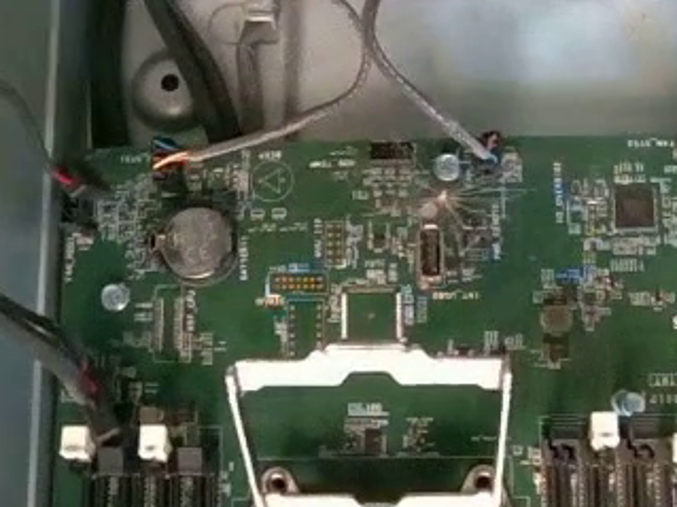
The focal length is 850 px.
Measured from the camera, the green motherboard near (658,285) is 22.7 centimeters away.
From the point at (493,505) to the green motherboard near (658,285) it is 7.7 centimeters.
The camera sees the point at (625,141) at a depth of 23.6 centimeters.
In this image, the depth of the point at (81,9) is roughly 26.6 centimeters.
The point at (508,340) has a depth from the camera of 22.8 centimeters.
